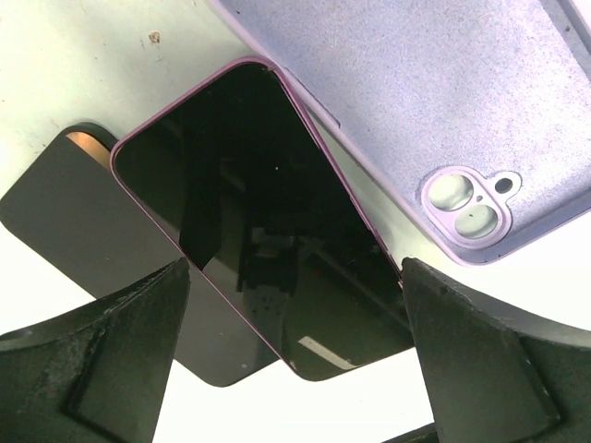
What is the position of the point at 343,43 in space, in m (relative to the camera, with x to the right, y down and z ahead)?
(0.015, -0.060, 0.118)

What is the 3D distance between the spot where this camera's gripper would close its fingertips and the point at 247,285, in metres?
0.024

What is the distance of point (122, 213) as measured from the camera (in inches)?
6.04

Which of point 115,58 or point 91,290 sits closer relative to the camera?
point 115,58

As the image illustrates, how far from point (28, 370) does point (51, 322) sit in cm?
2.7

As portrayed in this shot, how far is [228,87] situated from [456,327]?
99 mm

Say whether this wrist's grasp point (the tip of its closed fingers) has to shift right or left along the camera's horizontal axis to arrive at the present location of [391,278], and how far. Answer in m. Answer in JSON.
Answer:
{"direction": "right", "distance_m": 0.041}

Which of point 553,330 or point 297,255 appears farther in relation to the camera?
point 297,255

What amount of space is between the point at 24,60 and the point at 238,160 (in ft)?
0.286

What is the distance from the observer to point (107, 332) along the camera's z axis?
0.288 feet

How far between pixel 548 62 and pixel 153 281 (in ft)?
0.484

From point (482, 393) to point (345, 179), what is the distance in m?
0.083

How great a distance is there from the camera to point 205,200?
138 mm

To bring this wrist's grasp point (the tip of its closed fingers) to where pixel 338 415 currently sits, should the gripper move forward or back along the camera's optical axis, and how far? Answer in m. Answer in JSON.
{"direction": "forward", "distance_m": 0.071}

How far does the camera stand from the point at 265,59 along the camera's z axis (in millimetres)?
113

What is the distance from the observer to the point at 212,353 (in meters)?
0.193

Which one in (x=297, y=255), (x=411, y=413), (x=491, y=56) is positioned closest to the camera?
(x=491, y=56)

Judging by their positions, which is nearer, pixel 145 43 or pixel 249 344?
pixel 145 43

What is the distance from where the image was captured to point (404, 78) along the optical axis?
0.122m

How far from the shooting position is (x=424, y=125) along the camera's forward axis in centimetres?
12.9

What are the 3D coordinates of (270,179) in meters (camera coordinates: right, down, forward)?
(-0.010, -0.016, 0.131)

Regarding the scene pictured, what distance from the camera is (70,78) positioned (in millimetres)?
133

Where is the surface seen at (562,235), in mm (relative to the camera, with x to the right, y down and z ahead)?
(108, 5, 147)

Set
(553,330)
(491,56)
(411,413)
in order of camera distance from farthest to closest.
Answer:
(411,413), (491,56), (553,330)

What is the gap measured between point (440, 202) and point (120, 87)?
13.0cm

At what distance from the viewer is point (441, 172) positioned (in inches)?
5.40

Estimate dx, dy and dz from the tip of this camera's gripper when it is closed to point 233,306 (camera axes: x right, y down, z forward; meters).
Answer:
(-0.029, 0.021, 0.018)
